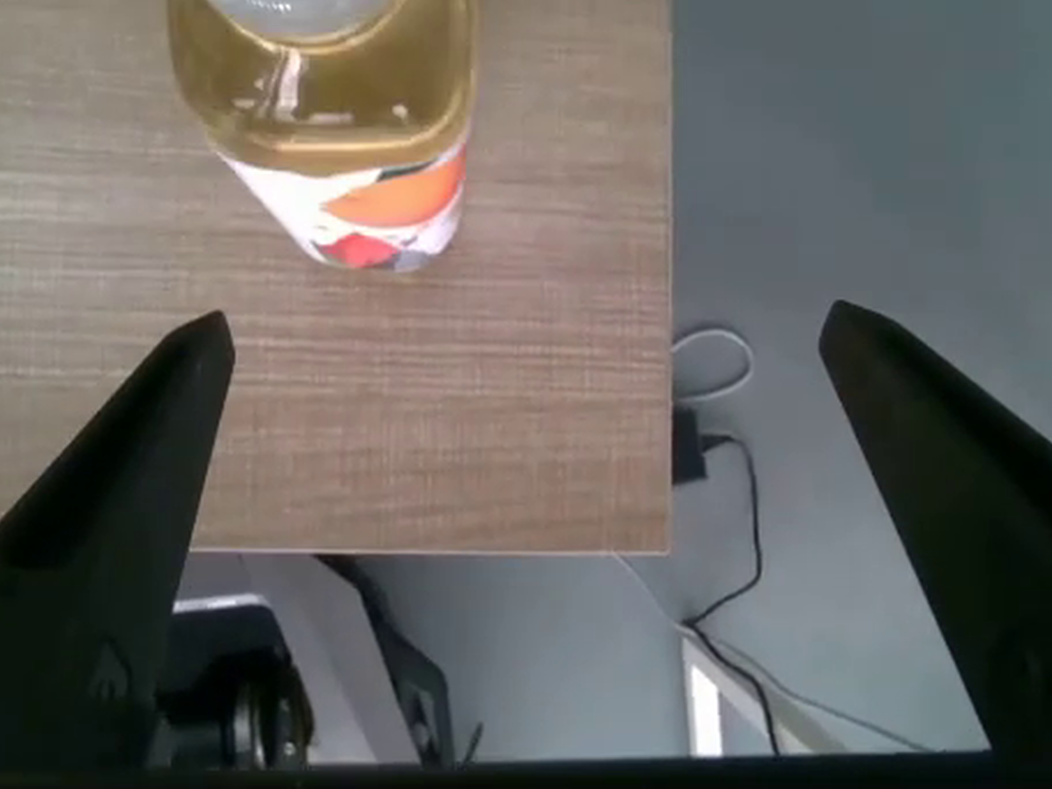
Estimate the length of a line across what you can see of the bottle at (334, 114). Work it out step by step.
Real span ≈ 5.5 cm
Endpoints: (197, 114), (469, 114)
Apparent span = 469 − 197 = 272 px
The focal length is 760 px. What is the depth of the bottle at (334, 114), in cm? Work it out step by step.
Distance from the camera = focal length × real span ÷ apparent span = 760 × 5.5 ÷ 272 = 15.4 cm
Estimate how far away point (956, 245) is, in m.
1.088
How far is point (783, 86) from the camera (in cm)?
109.7
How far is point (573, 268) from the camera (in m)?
0.294
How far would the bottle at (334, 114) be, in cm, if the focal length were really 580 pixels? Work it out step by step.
Distance from the camera = focal length × real span ÷ apparent span = 580 × 5.5 ÷ 272 = 11.7 cm
